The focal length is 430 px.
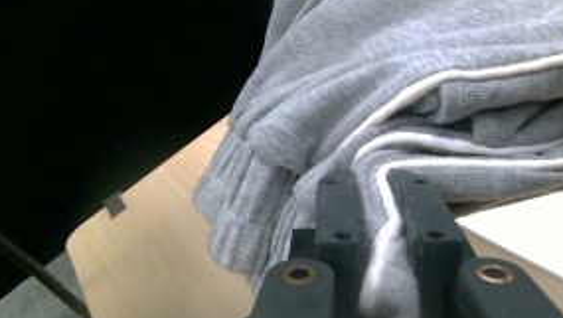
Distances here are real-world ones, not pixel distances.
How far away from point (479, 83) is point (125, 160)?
1330mm

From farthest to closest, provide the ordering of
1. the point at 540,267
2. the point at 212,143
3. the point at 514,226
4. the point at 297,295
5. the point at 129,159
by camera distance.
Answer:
1. the point at 129,159
2. the point at 212,143
3. the point at 514,226
4. the point at 540,267
5. the point at 297,295

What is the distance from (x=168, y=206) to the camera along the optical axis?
0.519m

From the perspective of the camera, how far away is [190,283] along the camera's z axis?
41.1 centimetres

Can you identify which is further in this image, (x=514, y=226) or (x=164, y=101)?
(x=164, y=101)

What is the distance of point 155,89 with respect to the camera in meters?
1.253

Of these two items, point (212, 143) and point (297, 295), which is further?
point (212, 143)

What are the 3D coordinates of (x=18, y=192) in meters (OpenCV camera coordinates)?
(-0.733, 0.097, 1.299)

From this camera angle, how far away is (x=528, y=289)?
2.53 inches

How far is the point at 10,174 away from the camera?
4.154 ft

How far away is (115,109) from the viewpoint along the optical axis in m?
1.254

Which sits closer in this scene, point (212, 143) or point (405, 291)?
point (405, 291)

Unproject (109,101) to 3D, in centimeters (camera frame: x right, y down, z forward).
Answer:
(-46.0, -15.3, 123.6)

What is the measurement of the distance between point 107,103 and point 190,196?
83.4cm

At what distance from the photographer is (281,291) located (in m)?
0.069

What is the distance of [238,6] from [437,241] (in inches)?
47.91

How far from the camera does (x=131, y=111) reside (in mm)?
1268

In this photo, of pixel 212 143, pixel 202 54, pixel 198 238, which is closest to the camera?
pixel 198 238

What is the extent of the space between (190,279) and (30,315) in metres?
1.455

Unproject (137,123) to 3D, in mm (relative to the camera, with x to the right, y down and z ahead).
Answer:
(-406, -100, 1291)

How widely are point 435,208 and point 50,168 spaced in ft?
4.526

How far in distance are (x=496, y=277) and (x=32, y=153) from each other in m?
1.380

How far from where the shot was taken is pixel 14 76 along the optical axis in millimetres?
1140
